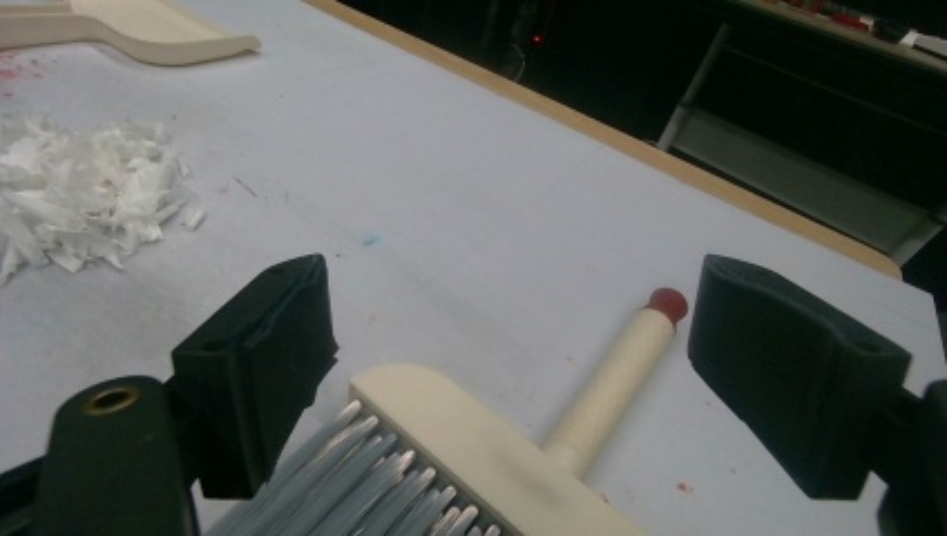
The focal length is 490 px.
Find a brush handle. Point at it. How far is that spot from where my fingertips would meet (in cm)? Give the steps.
Where the fingertips would meet: at (511, 296), depth ≈ 11.2 cm
Brush handle: at (584, 429), depth ≈ 21.4 cm
Ahead = object depth - fingertip depth = 21.4 - 11.2 = 10.2 cm
Right of the fingertips ≈ 4.0 cm
Down from the fingertips ≈ 6.5 cm
Straight-line distance = √(ahead² + right² + down²) = √(10.2² + 4.0² + 6.5²) = 12.7 cm
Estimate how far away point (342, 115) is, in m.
0.391
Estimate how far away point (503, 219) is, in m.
0.329
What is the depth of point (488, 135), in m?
0.418
